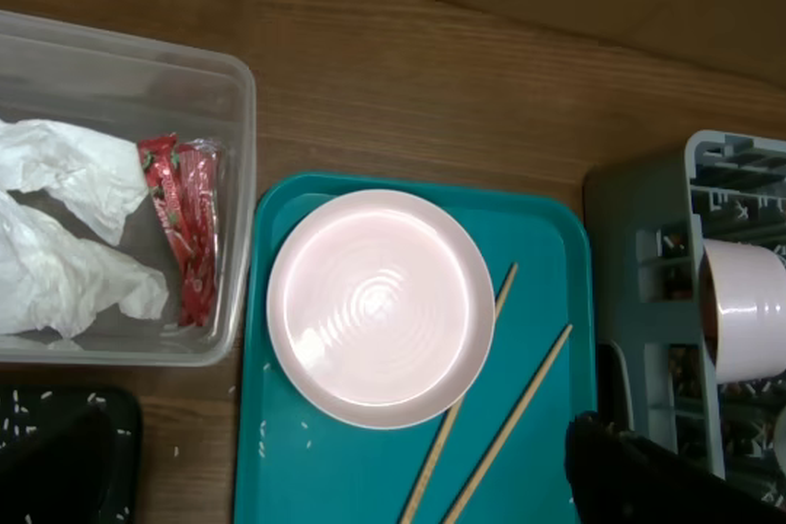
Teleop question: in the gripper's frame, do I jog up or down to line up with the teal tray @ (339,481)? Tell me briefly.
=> The gripper should go down.
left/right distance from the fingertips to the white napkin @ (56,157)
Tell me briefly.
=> It's 195 millimeters to the left.
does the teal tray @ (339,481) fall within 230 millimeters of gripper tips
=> No
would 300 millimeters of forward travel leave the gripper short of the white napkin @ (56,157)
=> No
